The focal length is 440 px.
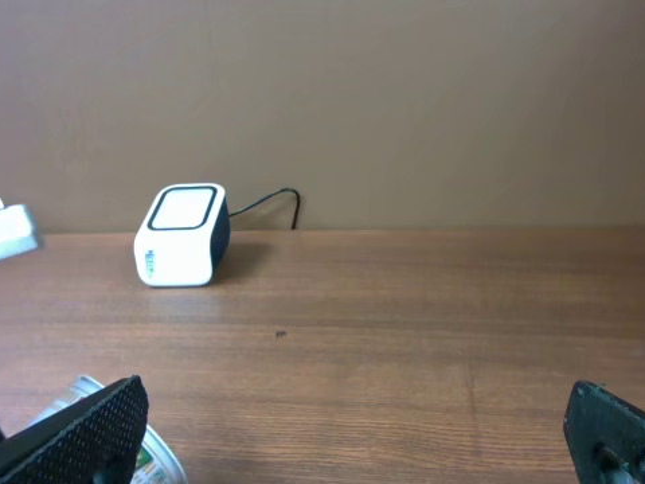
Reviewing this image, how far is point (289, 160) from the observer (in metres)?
0.609

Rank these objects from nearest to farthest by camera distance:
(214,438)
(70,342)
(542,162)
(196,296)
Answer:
1. (214,438)
2. (70,342)
3. (196,296)
4. (542,162)

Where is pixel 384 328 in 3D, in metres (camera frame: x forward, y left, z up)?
(0.417, -0.061, -0.083)

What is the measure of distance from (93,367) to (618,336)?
474 mm

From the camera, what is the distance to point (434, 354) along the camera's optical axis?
1.243ft

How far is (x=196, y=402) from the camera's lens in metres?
0.353

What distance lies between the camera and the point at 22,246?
0.734 feet

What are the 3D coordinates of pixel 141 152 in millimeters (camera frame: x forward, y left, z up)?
(637, 255, 127)

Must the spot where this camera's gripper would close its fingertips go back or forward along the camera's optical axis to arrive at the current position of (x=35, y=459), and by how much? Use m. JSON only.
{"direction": "back", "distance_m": 0.028}

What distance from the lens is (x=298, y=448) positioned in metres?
0.304

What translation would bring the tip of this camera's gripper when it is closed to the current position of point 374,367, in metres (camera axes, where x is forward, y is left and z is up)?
(0.276, -0.037, -0.073)

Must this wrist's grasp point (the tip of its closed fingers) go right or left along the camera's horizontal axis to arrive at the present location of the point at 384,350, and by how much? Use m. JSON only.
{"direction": "right", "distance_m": 0.049}

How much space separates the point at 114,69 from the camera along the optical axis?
1.935 ft

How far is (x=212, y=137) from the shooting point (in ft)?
2.007

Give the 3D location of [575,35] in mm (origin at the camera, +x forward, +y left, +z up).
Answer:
(486, -298, 243)

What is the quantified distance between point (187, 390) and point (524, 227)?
1.575 ft

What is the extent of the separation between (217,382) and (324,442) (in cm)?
11.3

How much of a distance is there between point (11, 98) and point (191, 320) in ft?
1.443

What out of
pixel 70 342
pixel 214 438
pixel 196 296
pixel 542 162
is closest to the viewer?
pixel 214 438

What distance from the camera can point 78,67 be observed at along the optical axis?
0.596 meters

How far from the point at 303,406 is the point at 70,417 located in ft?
0.924

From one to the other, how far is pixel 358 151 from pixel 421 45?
153 millimetres

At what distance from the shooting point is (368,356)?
0.383 meters

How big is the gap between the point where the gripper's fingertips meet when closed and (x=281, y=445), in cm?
24.1

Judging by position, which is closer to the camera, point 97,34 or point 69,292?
point 69,292

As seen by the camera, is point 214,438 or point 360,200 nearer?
point 214,438
